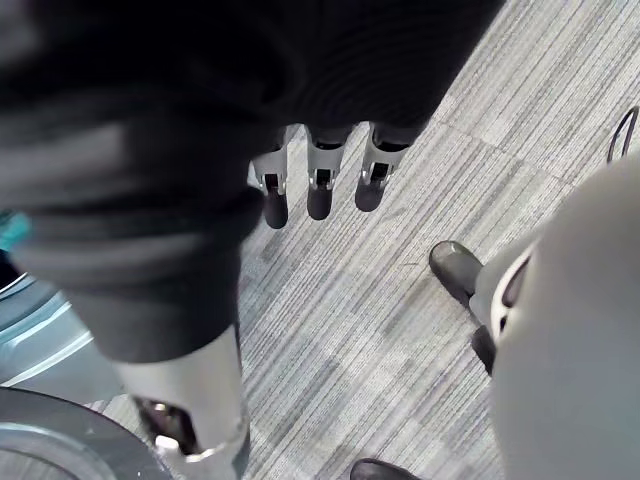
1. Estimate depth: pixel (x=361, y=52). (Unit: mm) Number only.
49
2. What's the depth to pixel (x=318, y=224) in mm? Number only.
661
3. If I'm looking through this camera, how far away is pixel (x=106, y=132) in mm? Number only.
37
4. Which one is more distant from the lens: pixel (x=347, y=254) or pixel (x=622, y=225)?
pixel (x=347, y=254)
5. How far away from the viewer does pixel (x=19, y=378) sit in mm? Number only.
413
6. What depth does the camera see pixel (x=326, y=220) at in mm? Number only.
655
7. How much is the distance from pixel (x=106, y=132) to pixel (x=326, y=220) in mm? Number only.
624
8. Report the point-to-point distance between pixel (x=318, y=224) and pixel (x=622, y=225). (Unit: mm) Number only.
558
